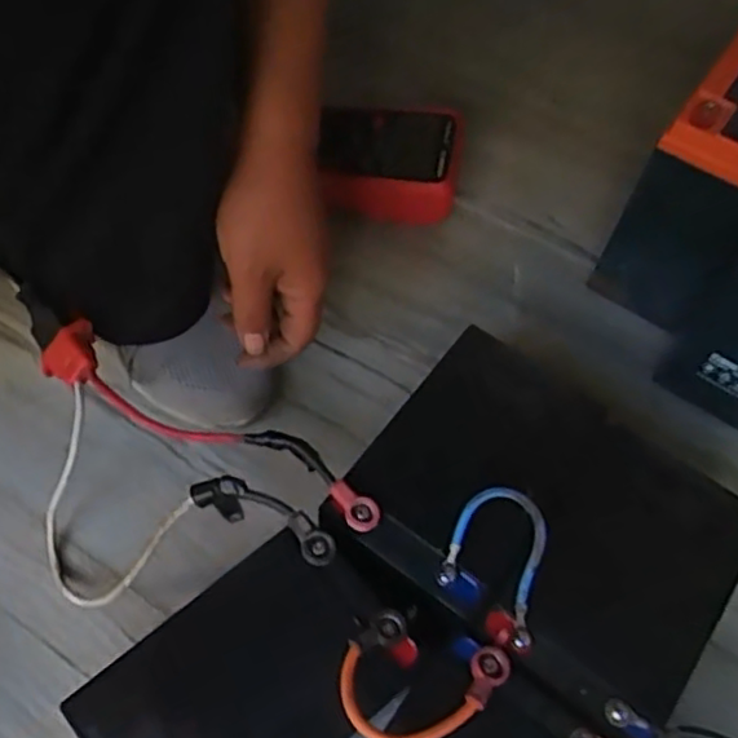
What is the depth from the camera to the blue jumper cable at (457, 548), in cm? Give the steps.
Edge pixels: (490, 487), (522, 630)
Actual size across the view ≈ 7.3 cm
Apparent size = √((522 − 490)² + (630 − 487)²) = 147 px
Focal length ≈ 790 px
Distance from the camera = focal length × actual size ÷ apparent size = 790 × 7.3 ÷ 147 = 39.2 cm
